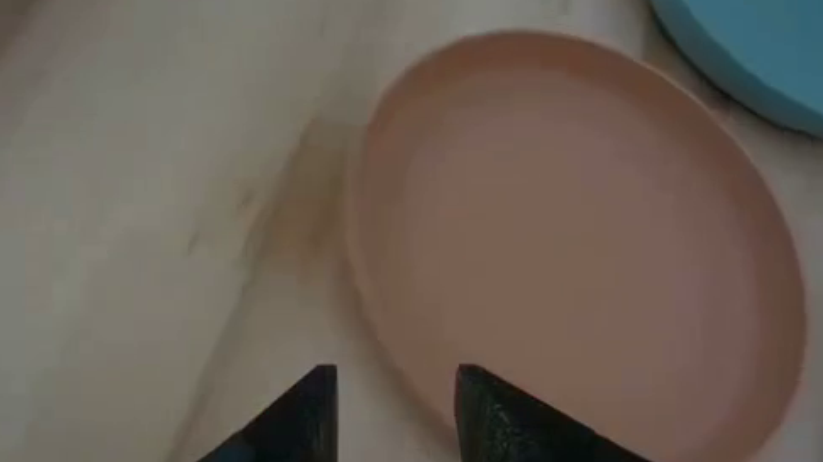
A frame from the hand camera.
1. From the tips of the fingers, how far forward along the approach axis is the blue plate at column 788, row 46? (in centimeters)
24 centimeters from the fingertips.
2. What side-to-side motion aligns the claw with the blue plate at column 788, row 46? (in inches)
Just about 9 inches to the right.
